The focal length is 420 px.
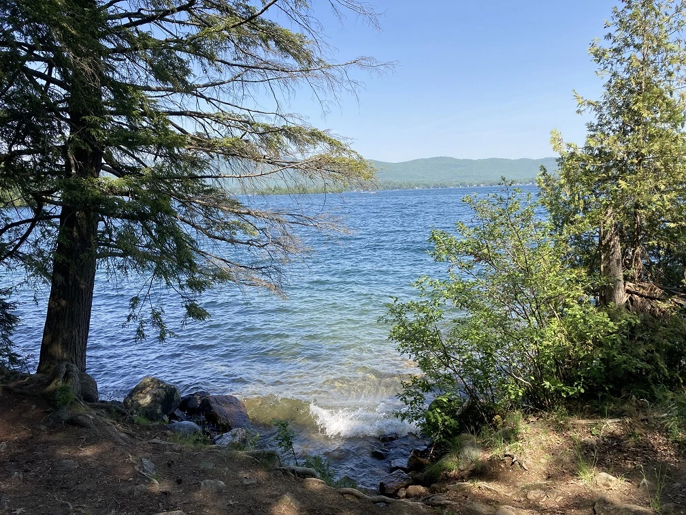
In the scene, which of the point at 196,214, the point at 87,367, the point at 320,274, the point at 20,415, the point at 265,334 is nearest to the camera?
the point at 20,415

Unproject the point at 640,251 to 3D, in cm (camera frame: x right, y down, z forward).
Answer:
(434, -9, 606)

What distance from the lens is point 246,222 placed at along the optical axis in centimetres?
718

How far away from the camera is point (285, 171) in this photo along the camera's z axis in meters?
6.98

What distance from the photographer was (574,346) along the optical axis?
17.1 feet

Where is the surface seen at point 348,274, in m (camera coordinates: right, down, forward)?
(0.25, 0.82, 20.50)

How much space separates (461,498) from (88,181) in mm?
5682

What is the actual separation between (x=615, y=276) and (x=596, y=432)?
234 cm

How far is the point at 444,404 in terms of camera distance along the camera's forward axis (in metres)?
5.90

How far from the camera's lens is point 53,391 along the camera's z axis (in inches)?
220

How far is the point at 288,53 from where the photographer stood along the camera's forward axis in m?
6.76

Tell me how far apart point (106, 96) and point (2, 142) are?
1.40 metres

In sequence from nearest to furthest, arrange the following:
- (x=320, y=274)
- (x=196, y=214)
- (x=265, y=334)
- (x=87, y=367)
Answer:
(x=196, y=214) → (x=87, y=367) → (x=265, y=334) → (x=320, y=274)

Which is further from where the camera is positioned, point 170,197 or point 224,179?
point 224,179

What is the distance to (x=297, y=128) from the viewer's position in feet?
22.2

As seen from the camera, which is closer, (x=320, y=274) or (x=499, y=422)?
(x=499, y=422)

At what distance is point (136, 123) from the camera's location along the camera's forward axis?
18.2 feet

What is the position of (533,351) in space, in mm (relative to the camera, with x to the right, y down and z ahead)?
(2417, 1189, 5277)

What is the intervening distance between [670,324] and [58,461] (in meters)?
7.45

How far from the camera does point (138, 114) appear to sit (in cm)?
542

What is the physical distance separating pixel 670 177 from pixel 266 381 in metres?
9.16

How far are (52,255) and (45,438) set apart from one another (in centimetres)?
223
